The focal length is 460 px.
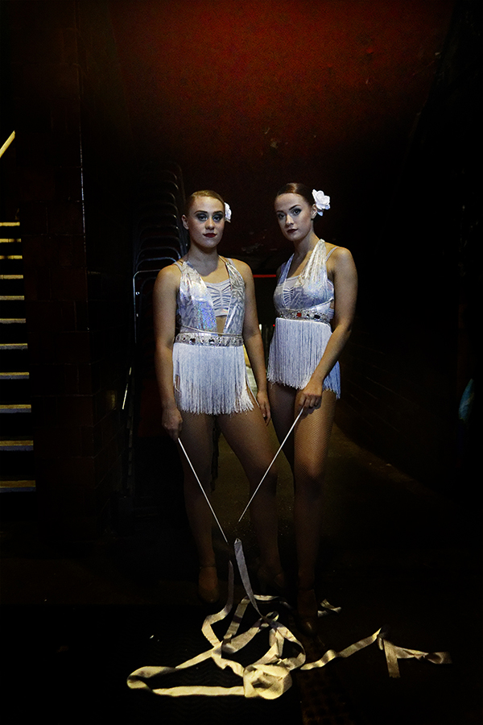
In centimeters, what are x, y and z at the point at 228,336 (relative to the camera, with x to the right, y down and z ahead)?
(-6, -12, 218)

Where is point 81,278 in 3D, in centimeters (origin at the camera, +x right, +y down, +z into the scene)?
(-91, -48, 261)

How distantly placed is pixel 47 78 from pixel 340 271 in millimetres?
1924

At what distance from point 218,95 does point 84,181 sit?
4.57 feet

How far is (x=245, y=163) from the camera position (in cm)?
382

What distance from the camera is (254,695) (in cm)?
168

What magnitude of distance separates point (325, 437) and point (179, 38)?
275cm

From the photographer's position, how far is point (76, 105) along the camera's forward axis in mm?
2506

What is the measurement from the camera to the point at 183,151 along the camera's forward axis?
3.74 meters

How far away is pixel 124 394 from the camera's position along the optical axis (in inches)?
122

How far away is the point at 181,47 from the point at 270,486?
9.45ft

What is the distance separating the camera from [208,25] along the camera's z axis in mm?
2947

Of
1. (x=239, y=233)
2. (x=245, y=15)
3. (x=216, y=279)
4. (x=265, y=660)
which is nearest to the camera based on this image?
(x=265, y=660)

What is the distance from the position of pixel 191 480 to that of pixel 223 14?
2856mm

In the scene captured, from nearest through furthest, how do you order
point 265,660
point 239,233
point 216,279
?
1. point 265,660
2. point 216,279
3. point 239,233

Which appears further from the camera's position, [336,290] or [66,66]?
[66,66]

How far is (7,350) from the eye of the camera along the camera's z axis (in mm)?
3379

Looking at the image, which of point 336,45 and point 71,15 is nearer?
point 71,15

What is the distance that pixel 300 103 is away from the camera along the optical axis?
3.36 m

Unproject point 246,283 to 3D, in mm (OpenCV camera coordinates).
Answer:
(26, -385, 2252)

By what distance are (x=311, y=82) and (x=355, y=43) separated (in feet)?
1.15

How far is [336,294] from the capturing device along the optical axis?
2096 millimetres
